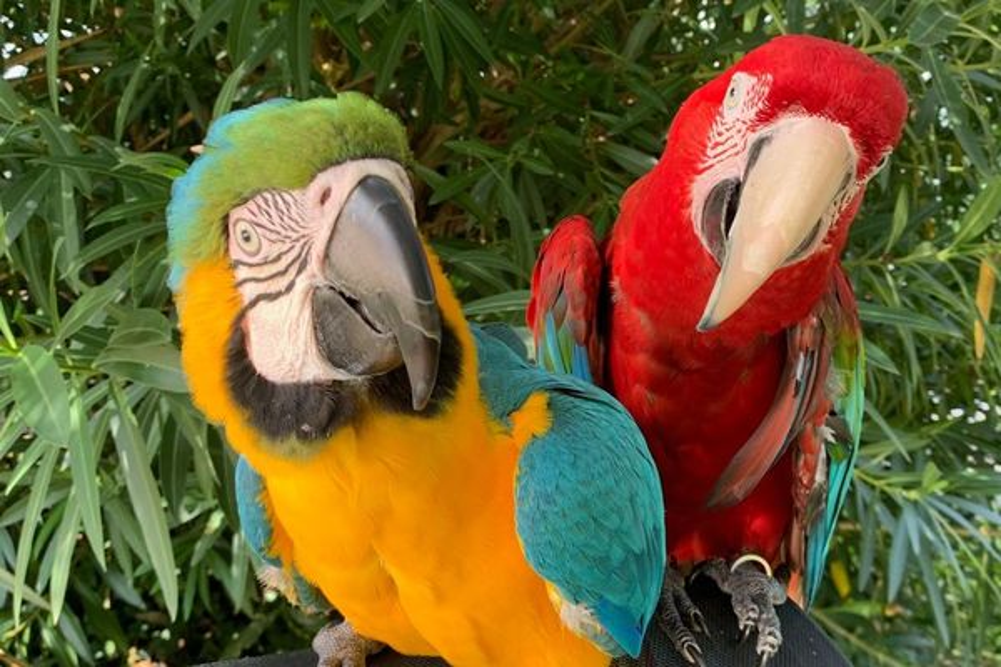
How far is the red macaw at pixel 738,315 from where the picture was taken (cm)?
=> 90 cm
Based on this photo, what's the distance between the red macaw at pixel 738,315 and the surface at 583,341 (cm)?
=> 13 cm
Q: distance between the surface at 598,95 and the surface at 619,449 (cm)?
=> 56 cm
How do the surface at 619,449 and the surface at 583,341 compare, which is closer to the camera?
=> the surface at 619,449
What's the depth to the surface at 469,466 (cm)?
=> 76 cm
